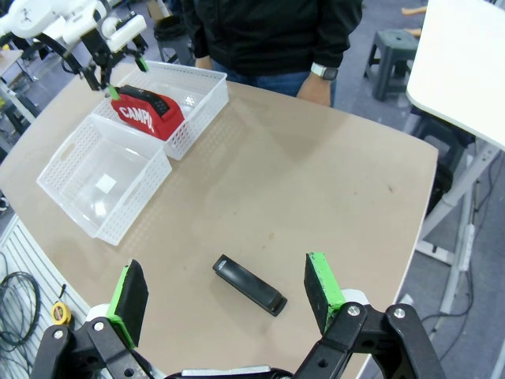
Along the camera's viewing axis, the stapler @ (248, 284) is 39.0 centimeters out.
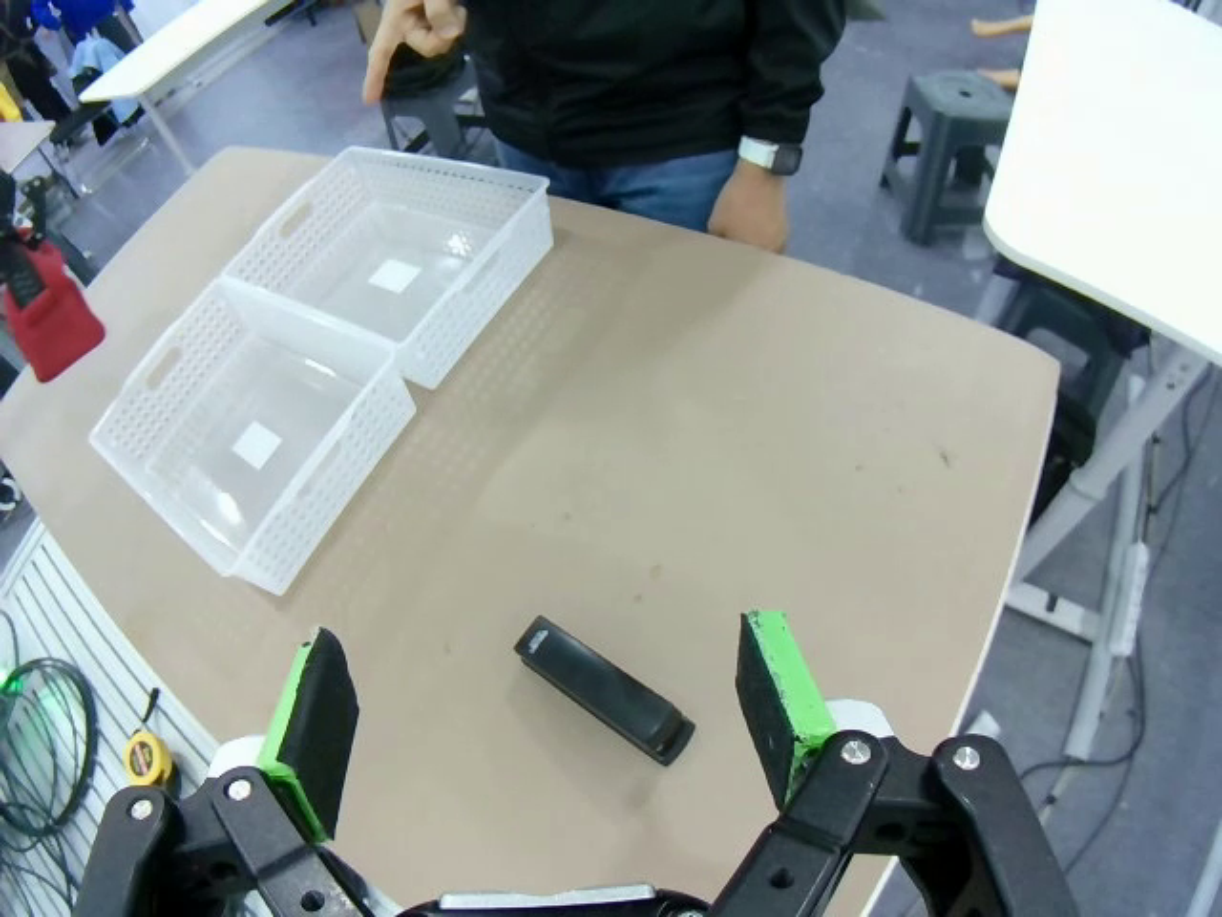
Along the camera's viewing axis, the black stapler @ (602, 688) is 39.0 centimeters out.
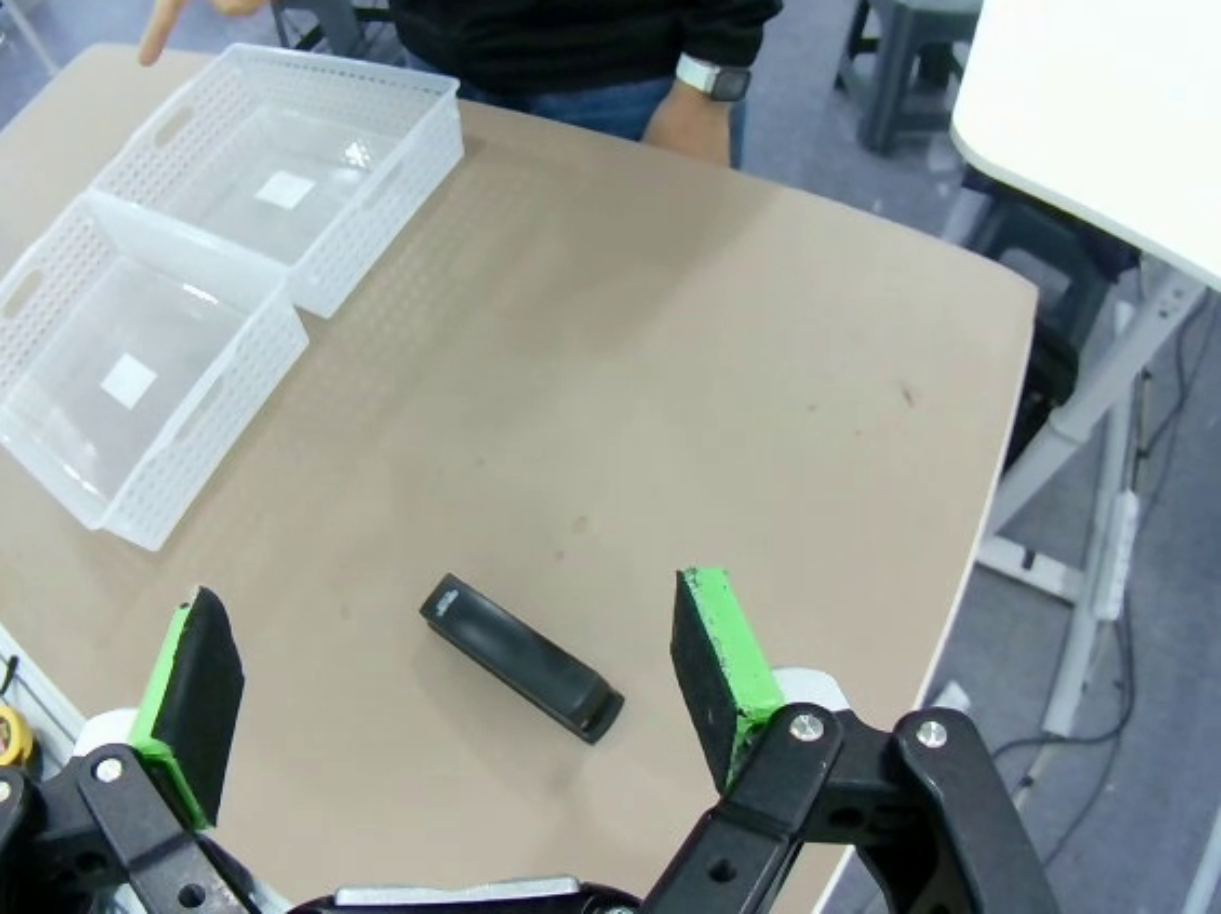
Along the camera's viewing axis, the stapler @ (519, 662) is 38.9 centimeters out.
